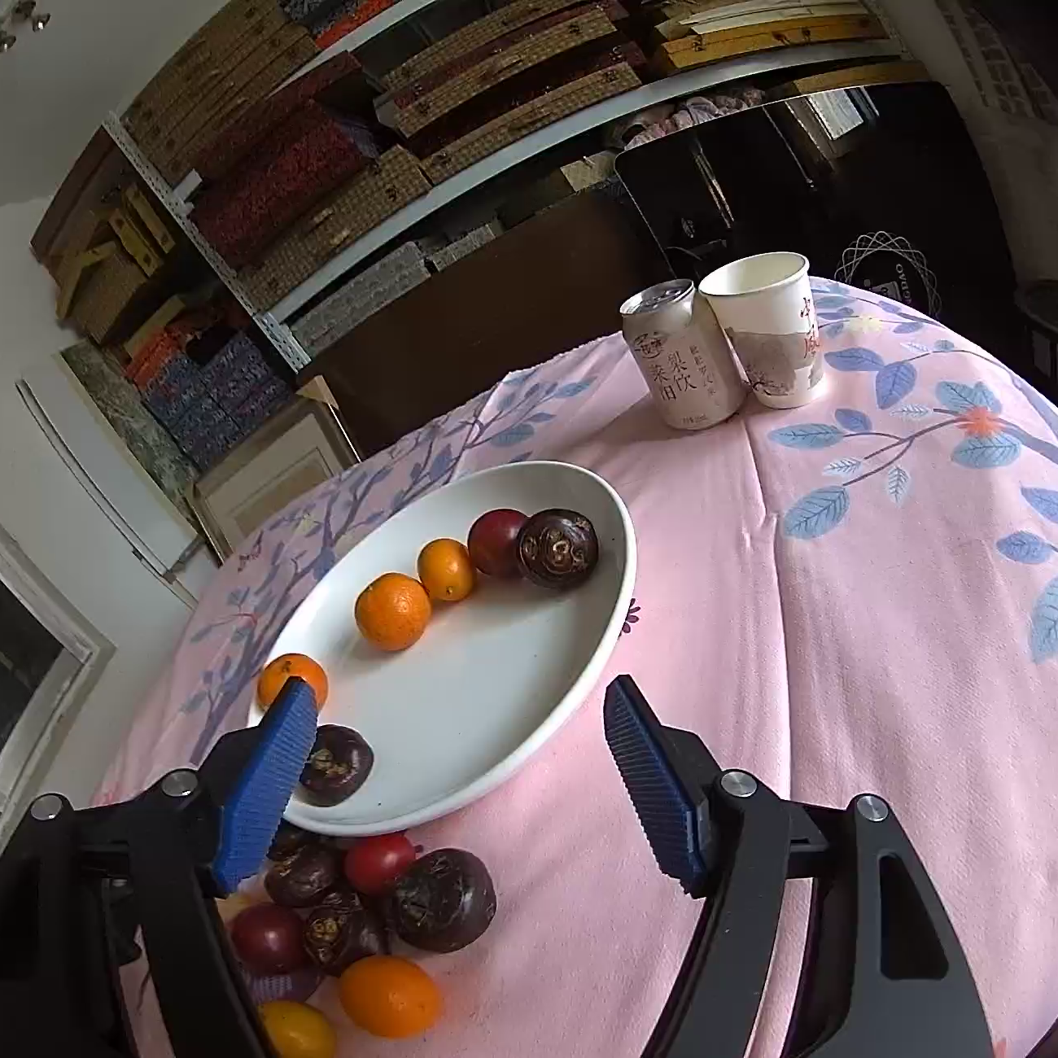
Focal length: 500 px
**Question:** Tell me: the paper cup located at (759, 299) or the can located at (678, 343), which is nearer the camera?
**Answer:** The paper cup.

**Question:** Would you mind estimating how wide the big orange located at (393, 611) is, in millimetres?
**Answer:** 45 millimetres.

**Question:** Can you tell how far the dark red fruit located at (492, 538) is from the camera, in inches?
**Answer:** 10.8 inches.

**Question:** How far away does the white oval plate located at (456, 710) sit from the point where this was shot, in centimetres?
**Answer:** 24.0 centimetres.

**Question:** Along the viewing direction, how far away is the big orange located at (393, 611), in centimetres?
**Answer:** 28.2 centimetres.

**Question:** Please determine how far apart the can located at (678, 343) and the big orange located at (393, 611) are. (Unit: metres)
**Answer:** 0.232 metres.

